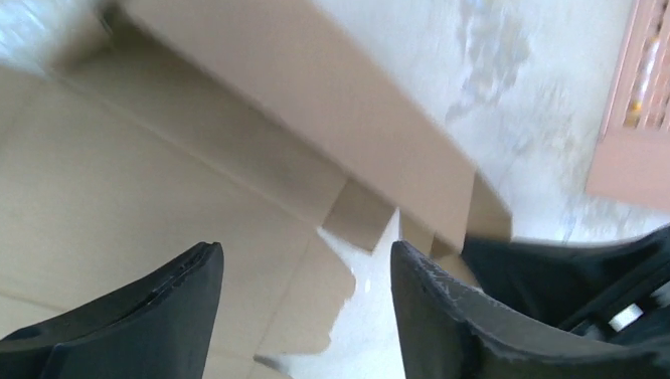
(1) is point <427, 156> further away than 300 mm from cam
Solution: no
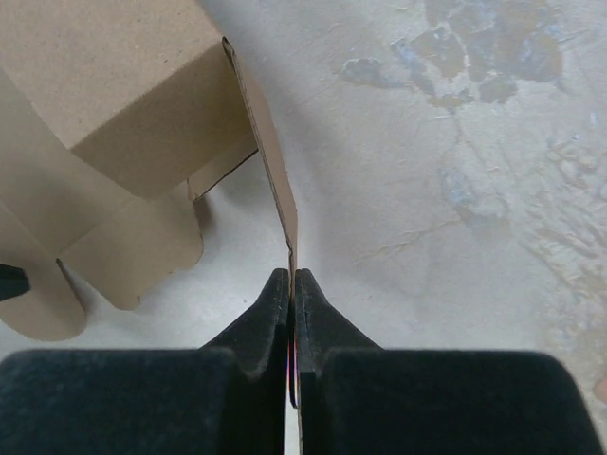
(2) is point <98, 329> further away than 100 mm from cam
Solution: yes
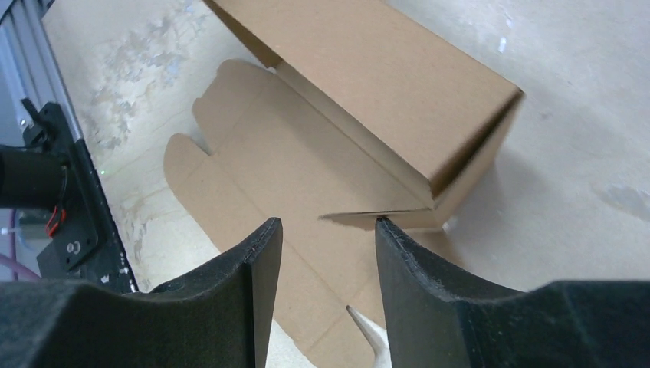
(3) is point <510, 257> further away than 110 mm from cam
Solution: yes
